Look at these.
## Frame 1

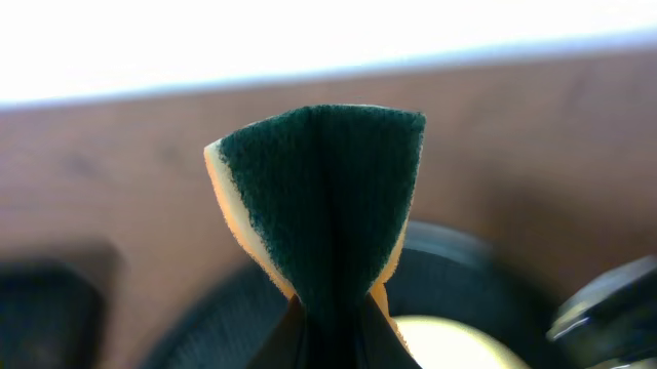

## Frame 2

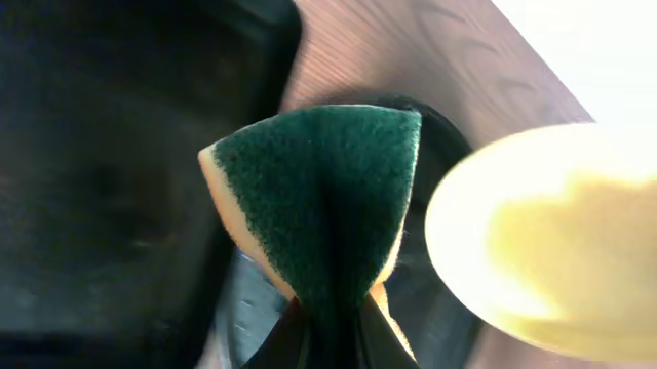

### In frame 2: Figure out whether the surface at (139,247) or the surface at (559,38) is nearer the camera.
The surface at (139,247).

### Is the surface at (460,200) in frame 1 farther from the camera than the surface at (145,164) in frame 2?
Yes.

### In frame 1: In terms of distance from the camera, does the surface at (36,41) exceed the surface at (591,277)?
Yes.

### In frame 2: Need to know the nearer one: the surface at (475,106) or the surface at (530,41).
The surface at (475,106).

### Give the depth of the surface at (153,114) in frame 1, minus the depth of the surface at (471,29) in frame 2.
-8.1 cm.

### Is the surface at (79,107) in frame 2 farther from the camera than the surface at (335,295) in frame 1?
Yes.

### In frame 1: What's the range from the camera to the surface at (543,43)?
41.6 cm.

